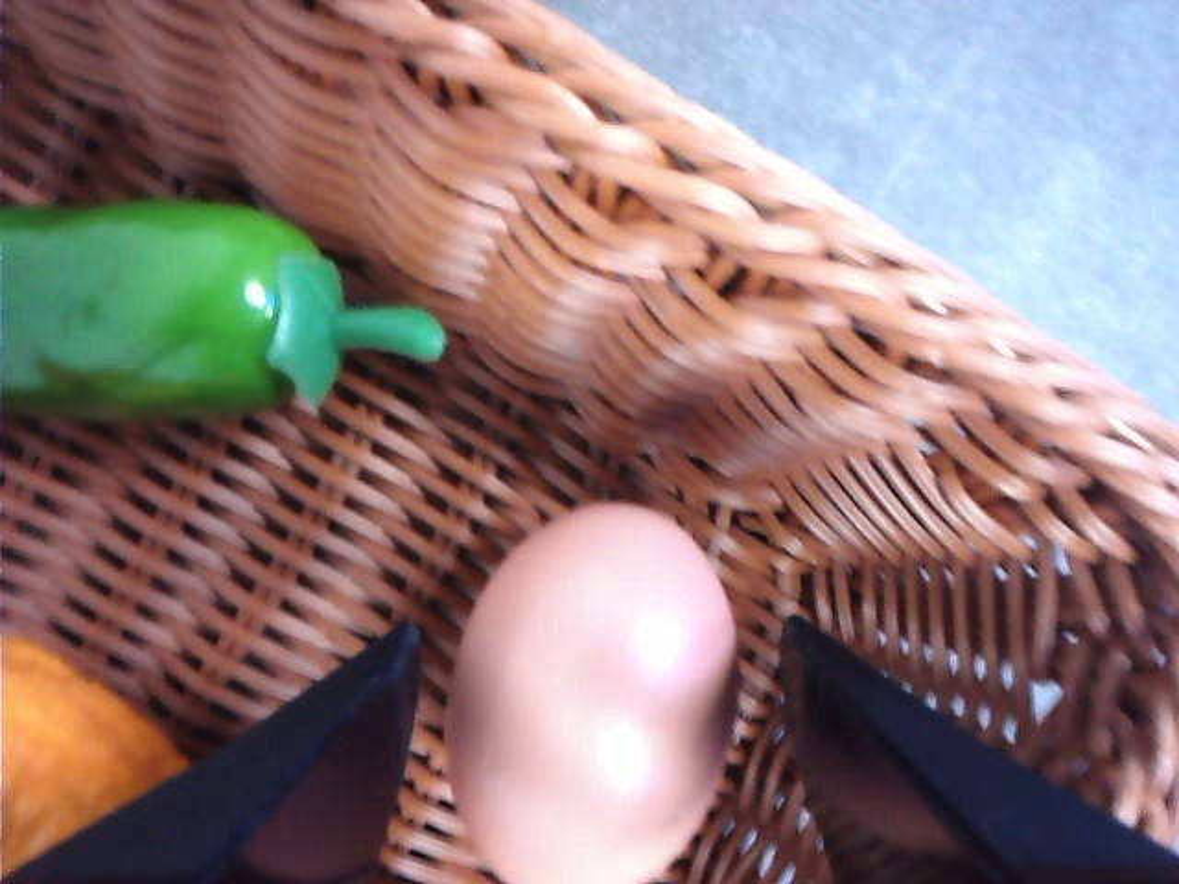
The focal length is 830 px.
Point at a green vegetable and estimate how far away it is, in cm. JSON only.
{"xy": [153, 308], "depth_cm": 11.0}
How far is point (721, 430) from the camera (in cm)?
13.9
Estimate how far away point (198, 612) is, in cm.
14.9
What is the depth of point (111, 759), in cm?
12.6
